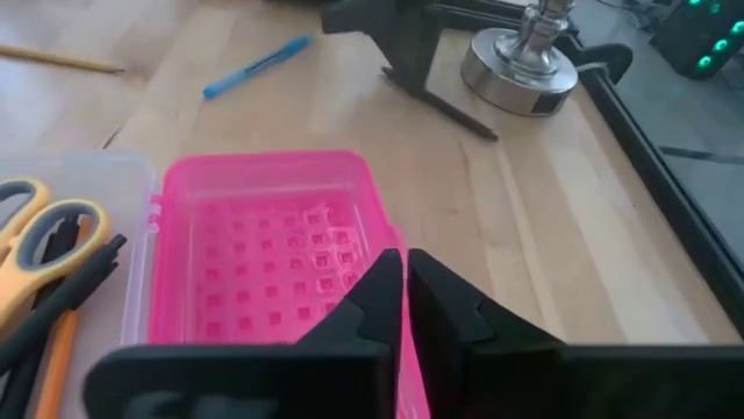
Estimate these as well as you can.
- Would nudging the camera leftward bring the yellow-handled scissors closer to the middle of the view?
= yes
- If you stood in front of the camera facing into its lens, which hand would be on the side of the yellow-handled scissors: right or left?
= right
